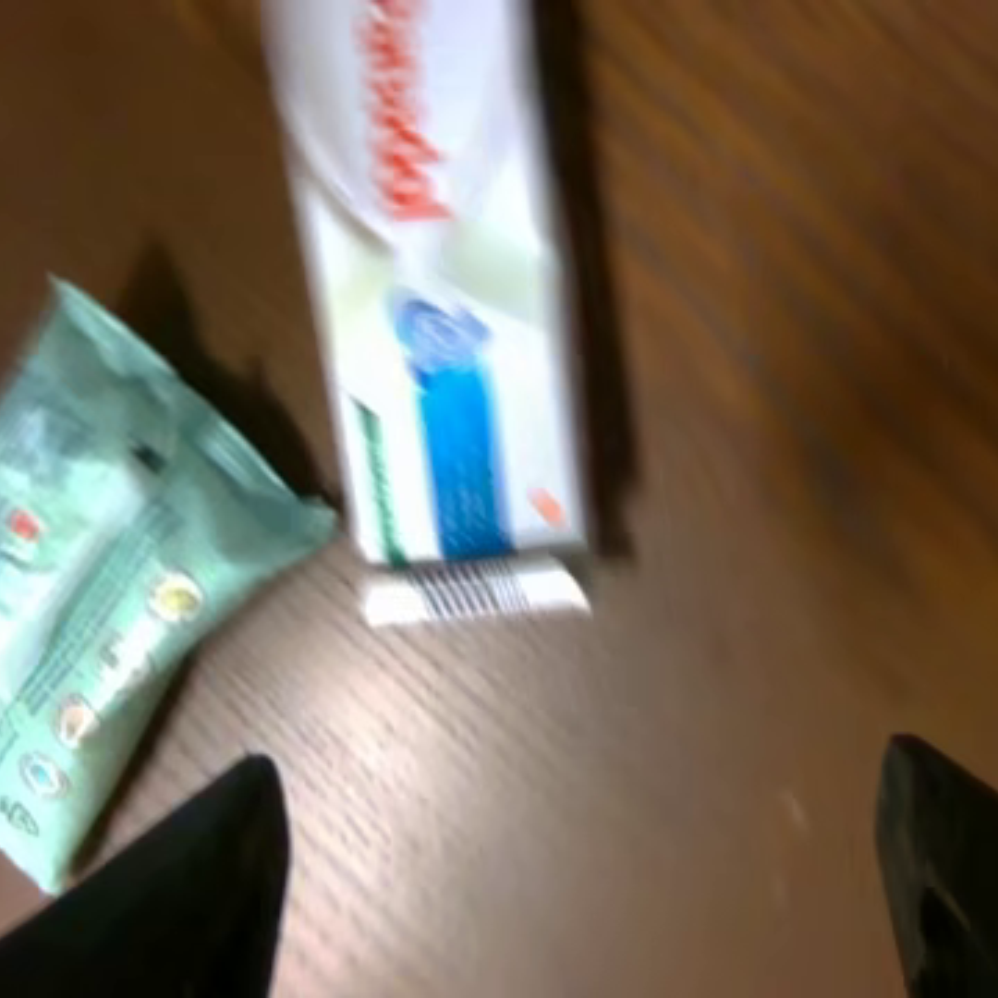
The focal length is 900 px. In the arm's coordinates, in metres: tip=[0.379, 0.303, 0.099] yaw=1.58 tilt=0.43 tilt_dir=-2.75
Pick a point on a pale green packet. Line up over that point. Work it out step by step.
Pale green packet: at (112, 522)
Where the gripper would land: (647, 635)
Offset right in the image ≈ -0.114 m
Offset up in the image ≈ 0.026 m
Image right, in the arm's axes = (cos(yaw), sin(yaw)) = (cos(1.58), sin(1.58)) = (-0.009, 1.000)
Image up, in the arm's axes = (-sin(yaw), cos(yaw)) = (-1.000, -0.009)
Move = offset right * image right + offset up * image up = -0.114 * (-0.009, 1.000) + 0.026 * (-1.000, -0.009) = (-0.025, -0.114) m
Target = tip + move = (0.379, 0.303) + (-0.025, -0.114) = (0.354, 0.189) m
Distance to move = sqrt((-0.025)^2 + (-0.114)^2) = 0.117 m
Lined up to begin with (within 0.02 m)? 0.117 >= 0.02, so no
